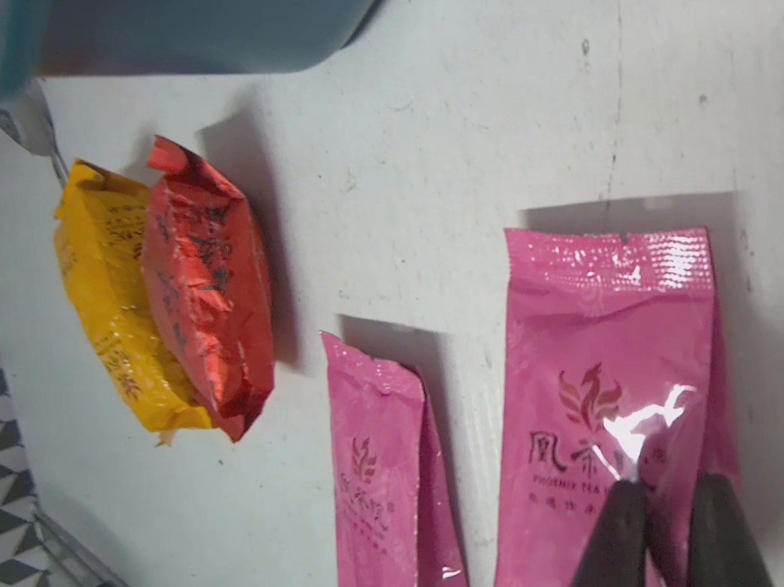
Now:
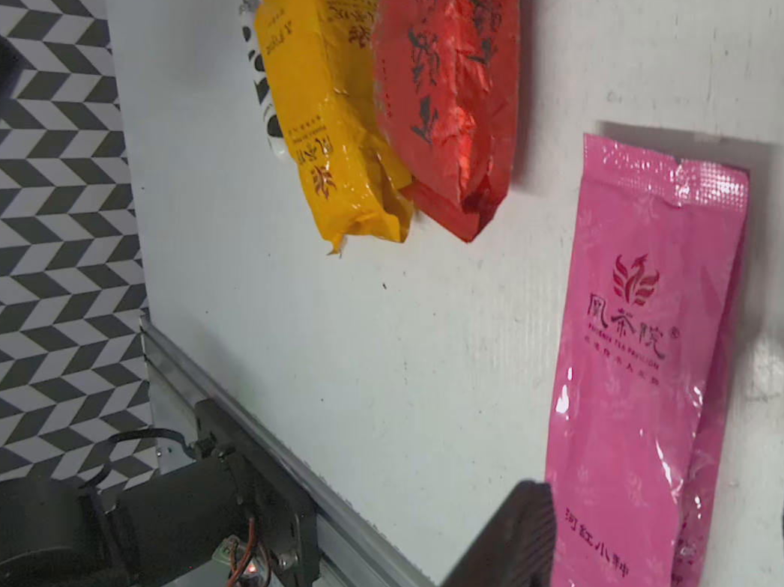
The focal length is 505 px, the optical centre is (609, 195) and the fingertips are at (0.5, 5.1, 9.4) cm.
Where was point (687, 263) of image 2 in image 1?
[393, 445]
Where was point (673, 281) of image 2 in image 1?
[385, 461]
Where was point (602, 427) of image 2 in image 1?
out of view
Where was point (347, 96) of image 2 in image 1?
[136, 310]
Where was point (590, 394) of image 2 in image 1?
[353, 560]
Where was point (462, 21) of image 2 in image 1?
[189, 260]
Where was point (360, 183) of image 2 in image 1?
[160, 385]
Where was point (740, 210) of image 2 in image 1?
[420, 399]
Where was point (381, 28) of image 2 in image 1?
[146, 256]
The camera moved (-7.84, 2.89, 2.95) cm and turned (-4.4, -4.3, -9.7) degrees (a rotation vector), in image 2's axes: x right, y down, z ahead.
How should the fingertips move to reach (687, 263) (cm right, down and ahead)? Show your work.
Same point in image 1: (393, 445)
Lens distortion: small
With the camera's turn undone = (393, 445) rotated by (4.4, 4.3, 9.7) degrees = (409, 358)
Parallax in x = 409 − 687 = -278 px
Pixels from centre = 409 − 609 = -200 px
Depth = (focal length × move right − pixels from centre × move ahead) ÷ parallax = (505 × (-7.84) − (-200) × 2.95) ÷ (-278) = (-3959.2 − (-590)) ÷ (-278) = -3369.2 ÷ (-278) = 12.1 cm
Right of the camera = (x − centre x) × depth ÷ focal length = (687 − 609) × 12.1 ÷ 505 = 1.9 cm
Down from the camera = (y − centre y) × depth ÷ focal length = (263 − 195) × 12.1 ÷ 505 = 1.6 cm
From the fingertips = (right, down, depth) − fingertips = (1.9, 1.6, 12.1) − (0.5, 5.1, 9.4) = (1.4, -3.5, 2.7) cm
Between the fingers? no
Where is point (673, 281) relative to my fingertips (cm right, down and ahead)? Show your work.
Same point in image 1: (385, 461)
Lens distortion: small
With the camera's turn undone = (385, 461) rotated by (4.4, 4.3, 9.7) degrees = (400, 371)
Parallax in x = 400 − 673 = -273 px
Pixels from centre = 400 − 609 = -209 px
Depth = (focal length × move right − pixels from centre × move ahead) ÷ parallax = (505 × (-7.84) − (-209) × 2.95) ÷ (-273) = (-3959.2 − (-616.55)) ÷ (-273) = -3342.65 ÷ (-273) = 12.2 cm
Right of the camera ≈ 1.5 cm
Down from the camera ≈ 1.9 cm
From the fingertips = (right, down, depth) − fingertips = (1.5, 1.9, 12.2) − (0.5, 5.1, 9.4) = (1.0, -3.2, 2.8) cm
Between the fingers? no
